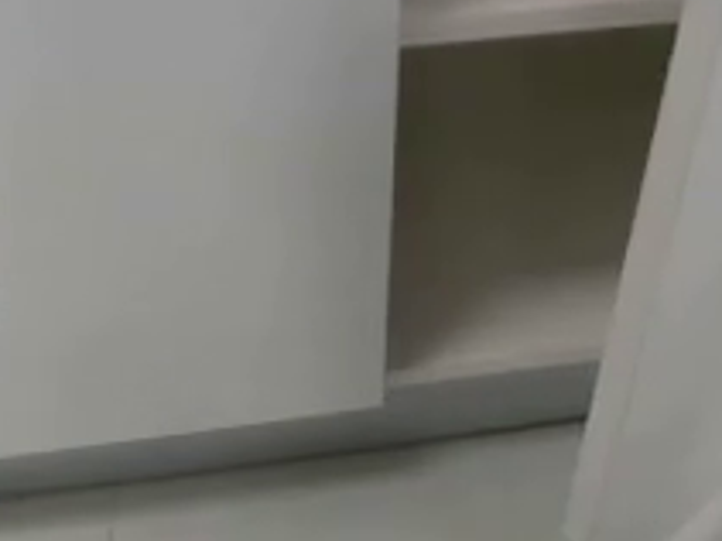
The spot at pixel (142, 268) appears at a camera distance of 0.679 m.
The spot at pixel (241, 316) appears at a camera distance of 0.720 m.
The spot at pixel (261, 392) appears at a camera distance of 0.766 m.
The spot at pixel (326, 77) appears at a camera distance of 0.623 m.
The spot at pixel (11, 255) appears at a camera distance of 0.652 m.
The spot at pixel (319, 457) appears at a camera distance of 0.889 m.
